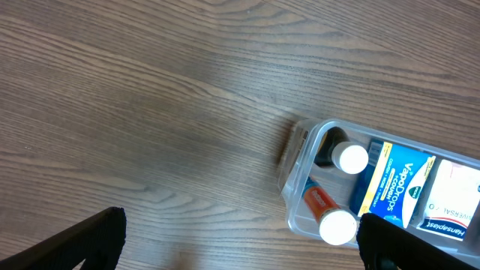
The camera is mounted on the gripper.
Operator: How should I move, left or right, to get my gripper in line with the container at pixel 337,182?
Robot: Right
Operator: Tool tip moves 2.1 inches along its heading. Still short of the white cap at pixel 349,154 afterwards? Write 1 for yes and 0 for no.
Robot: 1
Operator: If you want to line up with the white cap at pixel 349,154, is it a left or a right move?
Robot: Right
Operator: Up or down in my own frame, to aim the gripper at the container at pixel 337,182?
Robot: Down
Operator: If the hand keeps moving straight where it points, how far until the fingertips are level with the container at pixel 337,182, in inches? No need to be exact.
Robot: 9 inches
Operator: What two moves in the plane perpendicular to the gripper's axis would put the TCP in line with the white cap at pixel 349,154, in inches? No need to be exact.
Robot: Right by 4 inches and down by 2 inches
